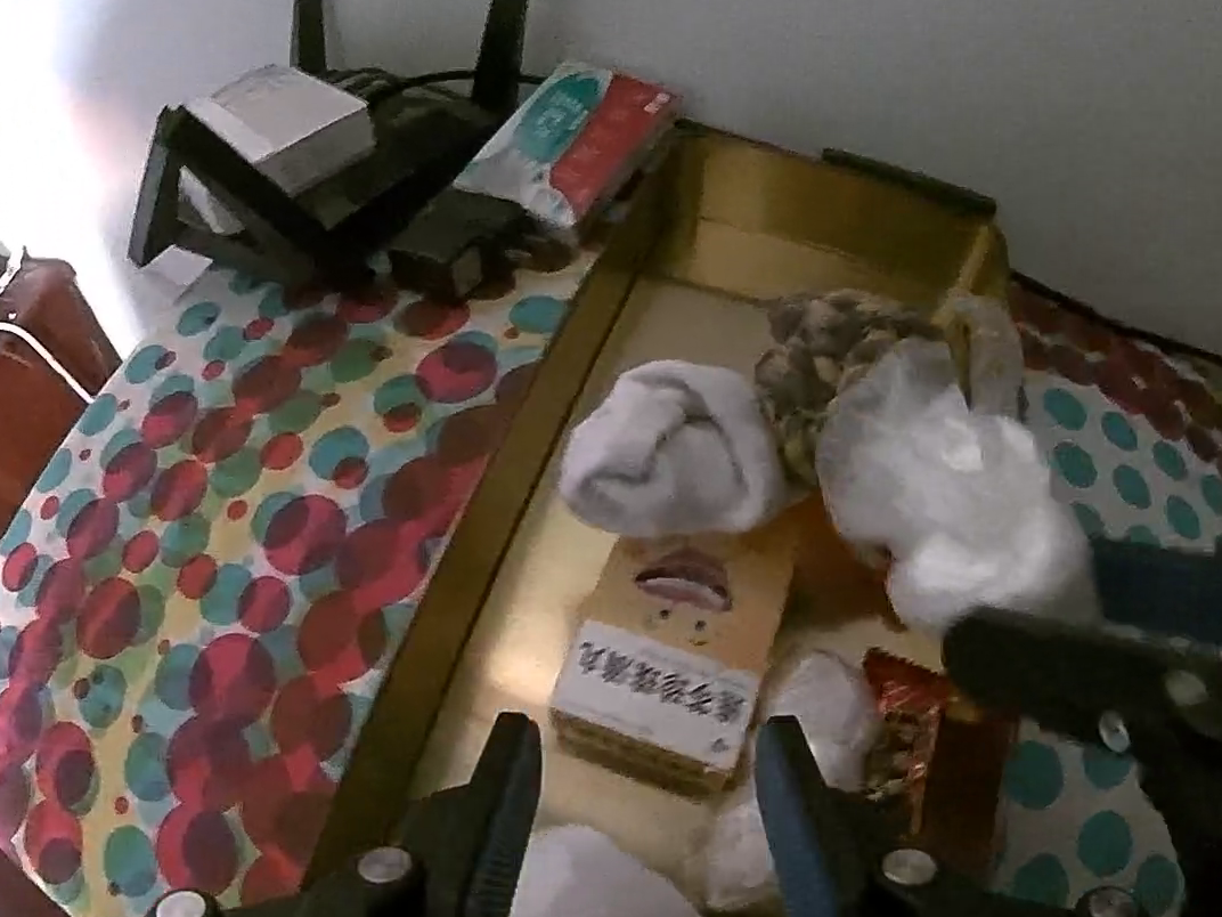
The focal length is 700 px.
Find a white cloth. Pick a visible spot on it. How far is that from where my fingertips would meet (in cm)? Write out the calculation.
Where the fingertips would meet: pixel (645, 728), depth ≈ 13.1 cm
White cloth: pixel (678, 454), depth ≈ 16.6 cm
Ahead = object depth - fingertip depth = 16.6 - 13.1 = 3.5 cm
Right of the fingertips ≈ 0.8 cm
Down from the fingertips ≈ -5.7 cm
Straight-line distance = √(ahead² + right² + down²) = √(3.5² + 0.8² + (-5.7)²) = 6.7 cm
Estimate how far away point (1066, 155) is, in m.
0.278
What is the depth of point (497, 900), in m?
0.086
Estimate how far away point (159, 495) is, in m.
0.234
